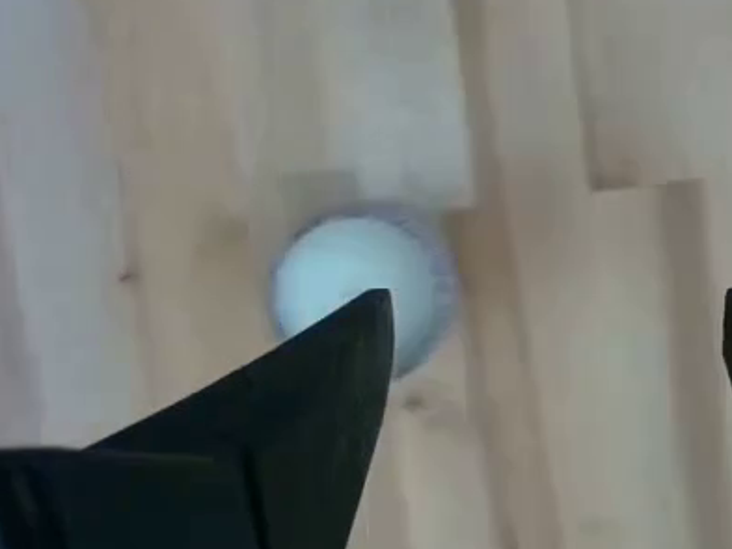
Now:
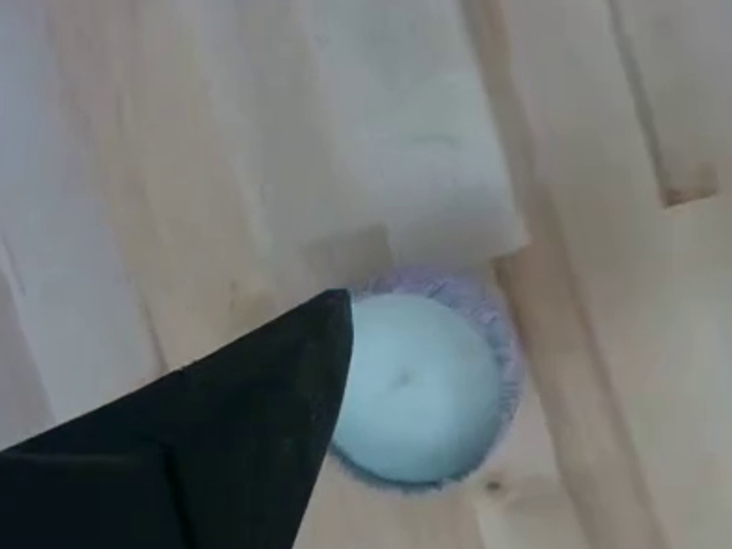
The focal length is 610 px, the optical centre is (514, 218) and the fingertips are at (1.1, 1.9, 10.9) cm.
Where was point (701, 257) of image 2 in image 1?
[614, 236]
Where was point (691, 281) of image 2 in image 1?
[603, 255]
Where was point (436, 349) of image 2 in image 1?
[388, 269]
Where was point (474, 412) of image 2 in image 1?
[410, 329]
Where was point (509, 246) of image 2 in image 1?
[460, 203]
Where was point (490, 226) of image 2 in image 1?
[448, 183]
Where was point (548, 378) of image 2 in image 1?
[473, 314]
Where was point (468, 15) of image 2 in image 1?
[457, 9]
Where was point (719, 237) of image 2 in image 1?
[629, 222]
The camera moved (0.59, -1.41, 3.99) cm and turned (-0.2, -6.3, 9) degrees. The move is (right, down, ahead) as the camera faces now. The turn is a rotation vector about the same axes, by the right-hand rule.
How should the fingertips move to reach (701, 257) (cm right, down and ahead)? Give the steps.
Match in image 1: (614, 236)
Lens distortion: small
Without the rotation = (614, 236) rotated by (0.2, 6.3, -9) degrees = (686, 213)
Shift in y = 213 - 257 = -44 px
Pixels from centre = 213 - 218 = -5 px
Depth = (focal length · move down - pixels from centre · move ahead) / shift = (610 · (-1.41) - (-5) · 3.99) / (-44) = (-860.1 - (-19.95)) / (-44) = -840.15 / (-44) = 19.1 cm
Right of the camera = (x - centre x) · depth / focal length = (701 - 514) · 19.1 / 610 = 5.9 cm
Down from the camera = (y - centre y) · depth / focal length = (257 - 218) · 19.1 / 610 = 1.2 cm
Offset = (right, down, depth) - fingertips = (5.9, 1.2, 19.1) - (1.1, 1.9, 10.9) = (4.8, -0.7, 8.2) cm
Between the fingers? no
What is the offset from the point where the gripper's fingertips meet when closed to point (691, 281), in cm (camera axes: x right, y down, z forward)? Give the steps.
Match in image 1: (603, 255)
Lens distortion: small
Without the rotation = (603, 255) rotated by (0.2, 6.3, -9) degrees = (677, 234)
Shift in y = 234 - 281 = -47 px
Pixels from centre = 234 - 218 = 16 px
Depth = (focal length · move down - pixels from centre · move ahead) / shift = (610 · (-1.41) - 16 · 3.99) / (-47) = (-860.1 - 63.84) / (-47) = -923.94 / (-47) = 19.7 cm
Right of the camera = (x - centre x) · depth / focal length = (691 - 514) · 19.7 / 610 = 5.7 cm
Down from the camera = (y - centre y) · depth / focal length = (281 - 218) · 19.7 / 610 = 2.0 cm
Offset = (right, down, depth) - fingertips = (5.7, 2.0, 19.7) - (1.1, 1.9, 10.9) = (4.6, 0.1, 8.8) cm
Between the fingers? no
